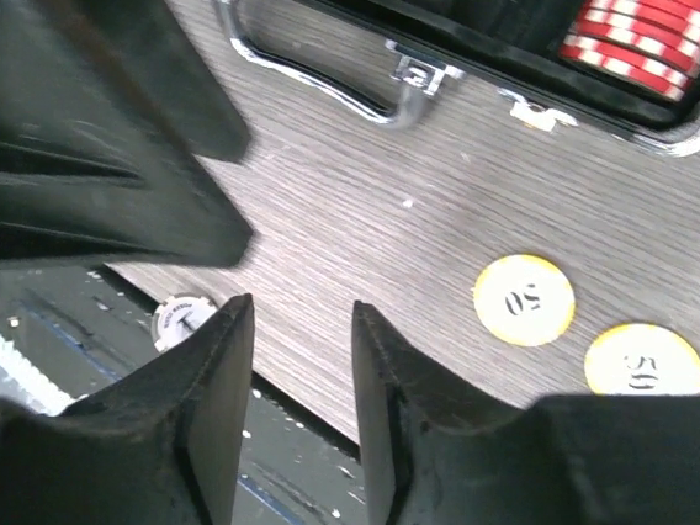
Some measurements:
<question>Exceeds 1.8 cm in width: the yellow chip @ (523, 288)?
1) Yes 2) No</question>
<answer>1) Yes</answer>
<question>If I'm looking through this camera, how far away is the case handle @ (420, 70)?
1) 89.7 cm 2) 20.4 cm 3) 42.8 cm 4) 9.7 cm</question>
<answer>2) 20.4 cm</answer>
